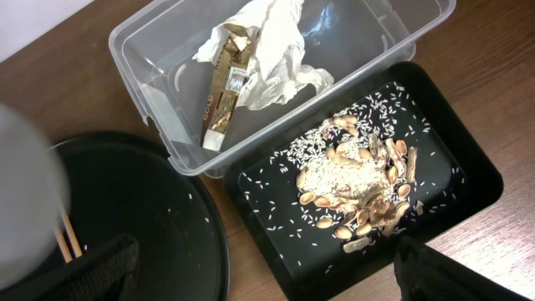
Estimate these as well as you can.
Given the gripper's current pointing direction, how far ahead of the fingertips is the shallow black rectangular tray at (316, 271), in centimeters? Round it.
Roughly 17 centimeters ahead of the tips.

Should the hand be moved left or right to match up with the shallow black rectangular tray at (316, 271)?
My answer: right.

